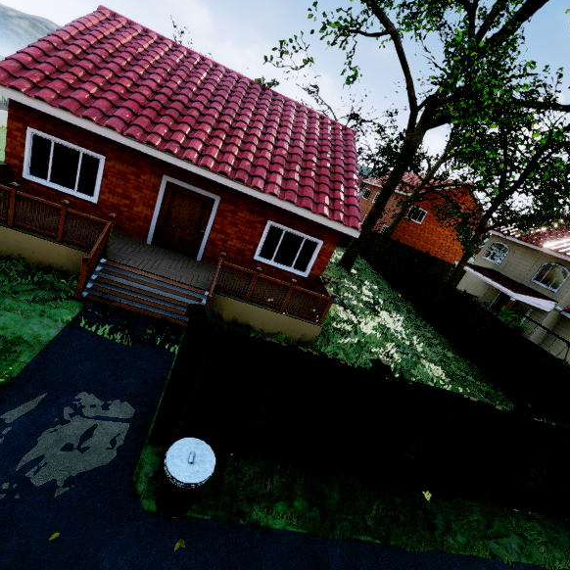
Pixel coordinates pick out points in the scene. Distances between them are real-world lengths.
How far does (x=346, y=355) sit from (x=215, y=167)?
7042 millimetres

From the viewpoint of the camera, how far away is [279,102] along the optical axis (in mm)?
12479

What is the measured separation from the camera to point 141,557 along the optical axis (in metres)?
3.77

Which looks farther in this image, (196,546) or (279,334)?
(279,334)

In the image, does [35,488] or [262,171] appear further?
[262,171]

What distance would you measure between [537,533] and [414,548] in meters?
3.59

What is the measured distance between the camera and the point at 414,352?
12934mm

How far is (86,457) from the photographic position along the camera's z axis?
14.7 feet

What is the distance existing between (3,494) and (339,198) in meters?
9.97

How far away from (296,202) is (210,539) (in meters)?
8.05

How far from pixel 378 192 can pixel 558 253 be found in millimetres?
22715

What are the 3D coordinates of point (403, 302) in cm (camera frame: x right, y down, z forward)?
(732, 106, 1952)

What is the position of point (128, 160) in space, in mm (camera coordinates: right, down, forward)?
(-4518, -3613, 9040)

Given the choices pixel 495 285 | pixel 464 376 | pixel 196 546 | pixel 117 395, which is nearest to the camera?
pixel 196 546

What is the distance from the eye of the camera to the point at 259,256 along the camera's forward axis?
10.6m

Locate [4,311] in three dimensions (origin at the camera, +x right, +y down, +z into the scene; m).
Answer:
(-5.61, 0.54, 6.19)

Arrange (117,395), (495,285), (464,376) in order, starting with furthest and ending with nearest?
(495,285) → (464,376) → (117,395)

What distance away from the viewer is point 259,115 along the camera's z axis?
11296 millimetres

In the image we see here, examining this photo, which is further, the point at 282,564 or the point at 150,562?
the point at 282,564

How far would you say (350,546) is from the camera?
16.1ft

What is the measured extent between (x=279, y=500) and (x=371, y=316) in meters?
10.8

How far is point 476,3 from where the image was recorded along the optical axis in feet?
56.9

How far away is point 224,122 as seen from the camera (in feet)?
33.3
